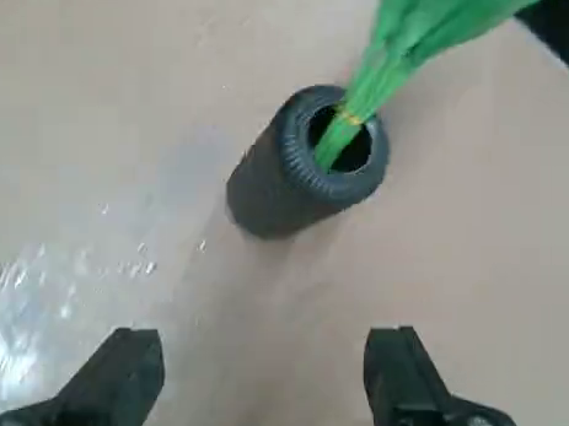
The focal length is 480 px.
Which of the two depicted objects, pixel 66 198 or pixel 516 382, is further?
pixel 516 382

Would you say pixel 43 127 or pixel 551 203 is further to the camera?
pixel 551 203

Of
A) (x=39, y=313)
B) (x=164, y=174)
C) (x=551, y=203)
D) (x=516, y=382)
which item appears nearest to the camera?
(x=39, y=313)

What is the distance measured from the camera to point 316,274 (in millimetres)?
524

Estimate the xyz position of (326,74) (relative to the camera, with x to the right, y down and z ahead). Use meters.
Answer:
(0.051, -0.169, 0.568)

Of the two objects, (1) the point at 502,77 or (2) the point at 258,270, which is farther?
(1) the point at 502,77

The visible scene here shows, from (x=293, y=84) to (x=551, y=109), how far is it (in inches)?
15.36

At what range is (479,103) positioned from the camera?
2.062 ft

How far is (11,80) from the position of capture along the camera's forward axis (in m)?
0.47

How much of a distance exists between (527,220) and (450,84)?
0.21 meters

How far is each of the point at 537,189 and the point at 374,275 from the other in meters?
0.28

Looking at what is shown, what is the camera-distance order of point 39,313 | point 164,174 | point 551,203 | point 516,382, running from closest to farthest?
1. point 39,313
2. point 164,174
3. point 516,382
4. point 551,203

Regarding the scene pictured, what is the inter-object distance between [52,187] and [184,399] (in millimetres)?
241

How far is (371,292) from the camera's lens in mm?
539

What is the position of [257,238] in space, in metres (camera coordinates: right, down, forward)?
(-0.029, 0.027, 0.513)

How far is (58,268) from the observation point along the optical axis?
0.45m

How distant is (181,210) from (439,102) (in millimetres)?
359

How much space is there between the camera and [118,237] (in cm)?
47.3

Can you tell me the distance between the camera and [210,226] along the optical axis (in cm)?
50.0

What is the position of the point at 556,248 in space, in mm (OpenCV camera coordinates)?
(363, 48, 624)

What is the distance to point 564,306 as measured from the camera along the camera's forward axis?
2.006 feet

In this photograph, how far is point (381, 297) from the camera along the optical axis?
541mm

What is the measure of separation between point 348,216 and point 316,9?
0.26 metres
